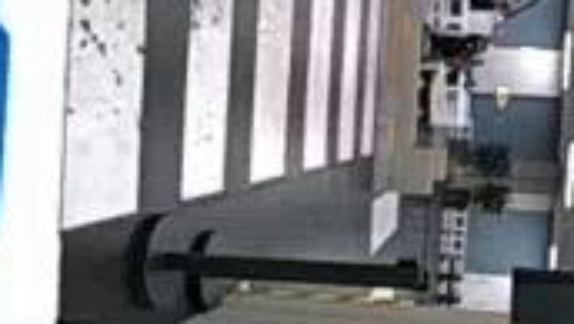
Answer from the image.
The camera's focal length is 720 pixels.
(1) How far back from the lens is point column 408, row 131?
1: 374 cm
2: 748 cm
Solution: 2
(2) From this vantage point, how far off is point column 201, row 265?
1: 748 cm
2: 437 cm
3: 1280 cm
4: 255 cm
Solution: 4
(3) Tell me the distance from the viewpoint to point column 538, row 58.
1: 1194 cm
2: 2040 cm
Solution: 1
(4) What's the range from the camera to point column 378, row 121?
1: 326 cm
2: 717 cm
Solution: 2
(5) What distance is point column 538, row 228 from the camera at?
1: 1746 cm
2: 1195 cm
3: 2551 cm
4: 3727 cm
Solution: 2
